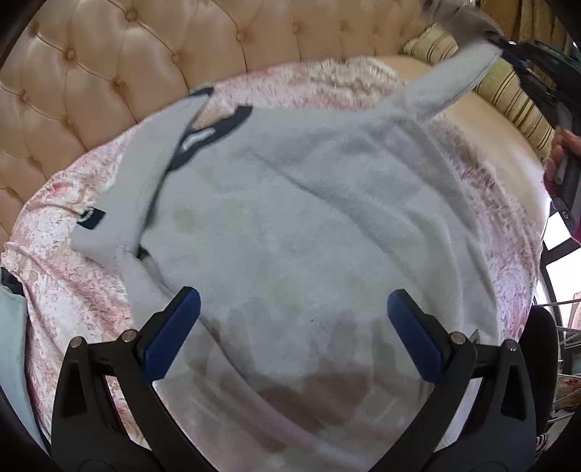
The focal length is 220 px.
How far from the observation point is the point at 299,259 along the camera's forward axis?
0.174 m

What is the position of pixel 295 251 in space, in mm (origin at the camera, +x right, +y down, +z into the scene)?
(2, 14, 176)

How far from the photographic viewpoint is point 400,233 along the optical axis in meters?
0.179

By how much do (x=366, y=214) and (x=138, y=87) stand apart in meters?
0.410

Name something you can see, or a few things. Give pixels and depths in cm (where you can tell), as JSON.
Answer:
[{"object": "pink floral cloth", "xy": [65, 283]}, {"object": "dark-trimmed collar", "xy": [218, 127]}, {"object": "tufted sofa", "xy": [126, 72]}, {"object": "grey sweatshirt", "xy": [291, 235], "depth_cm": 18.1}]

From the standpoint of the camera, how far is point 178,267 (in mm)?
170

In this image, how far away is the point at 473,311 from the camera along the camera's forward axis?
146 millimetres

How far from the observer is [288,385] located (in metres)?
0.131

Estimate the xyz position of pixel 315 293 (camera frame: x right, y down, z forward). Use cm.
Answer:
(1.7, 4.5, 16.2)

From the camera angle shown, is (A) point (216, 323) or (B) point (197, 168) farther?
(B) point (197, 168)

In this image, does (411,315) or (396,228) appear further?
(396,228)

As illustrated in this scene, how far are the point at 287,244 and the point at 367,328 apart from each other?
9.0 cm

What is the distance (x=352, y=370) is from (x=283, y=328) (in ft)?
0.198

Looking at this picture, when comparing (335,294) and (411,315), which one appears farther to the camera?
(335,294)

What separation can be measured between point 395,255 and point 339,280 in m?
0.053

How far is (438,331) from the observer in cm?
7.3

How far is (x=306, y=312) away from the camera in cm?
15.7

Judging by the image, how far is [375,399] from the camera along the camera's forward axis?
0.394ft
